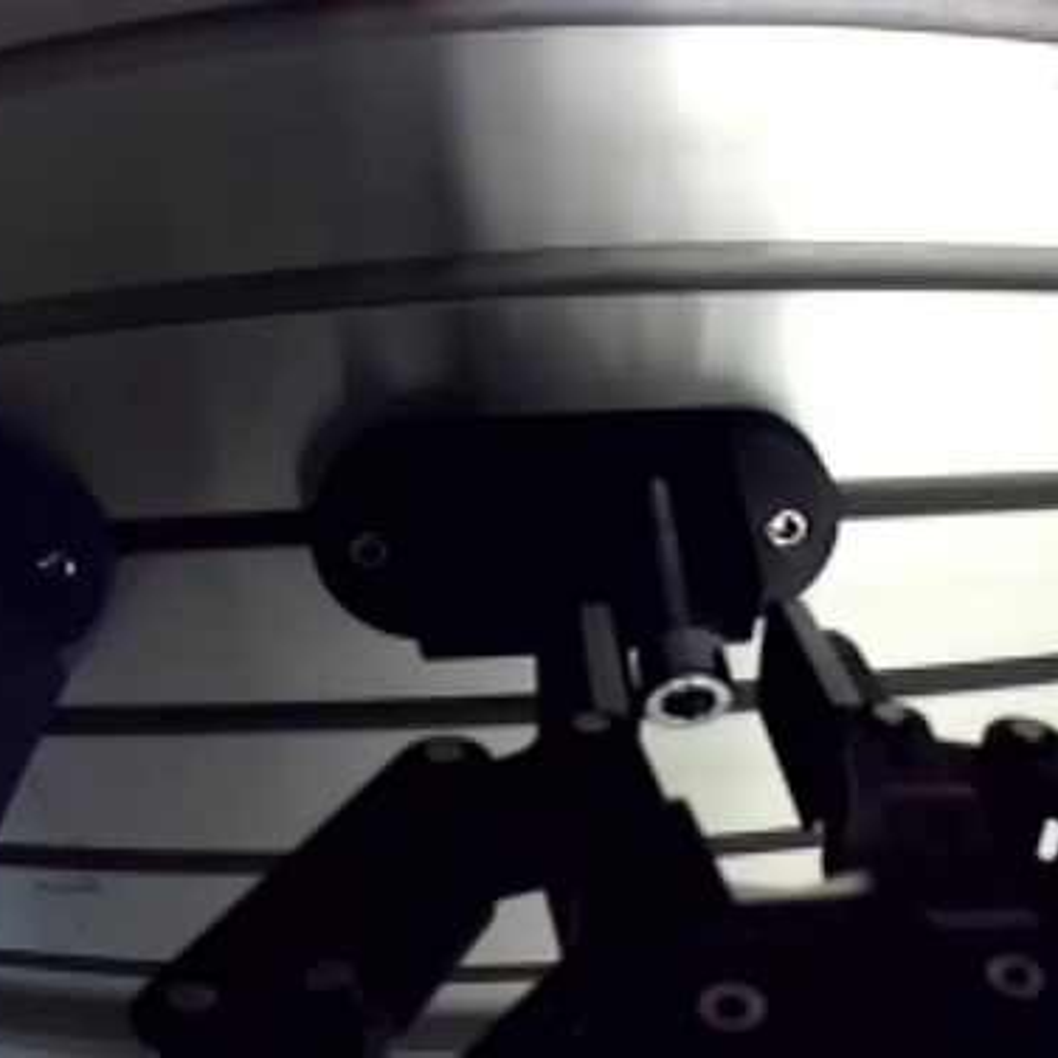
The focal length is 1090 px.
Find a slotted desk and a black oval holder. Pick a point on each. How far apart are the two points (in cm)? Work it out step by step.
Slotted desk: pixel (724, 170), depth ≈ 18.1 cm
Black oval holder: pixel (471, 538), depth ≈ 20.3 cm
Offset in the image plane ≈ 7.9 cm
Depth offset = 20.3 - 18.1 = 2.2 cm
Straight-line distance = sqrt(offset in the image plane^2 + depth offset^2) = sqrt(7.9^2 + 2.2^2) = 8.2 cm
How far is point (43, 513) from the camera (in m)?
0.208
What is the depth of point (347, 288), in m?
0.199
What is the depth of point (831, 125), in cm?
17.6
